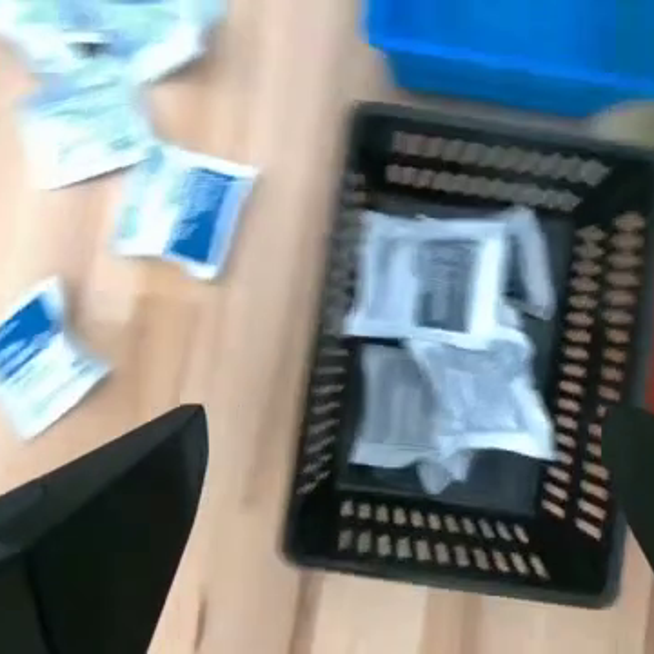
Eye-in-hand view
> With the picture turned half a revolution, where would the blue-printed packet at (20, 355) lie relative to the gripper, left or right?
Right
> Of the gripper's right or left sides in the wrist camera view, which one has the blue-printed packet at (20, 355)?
Left
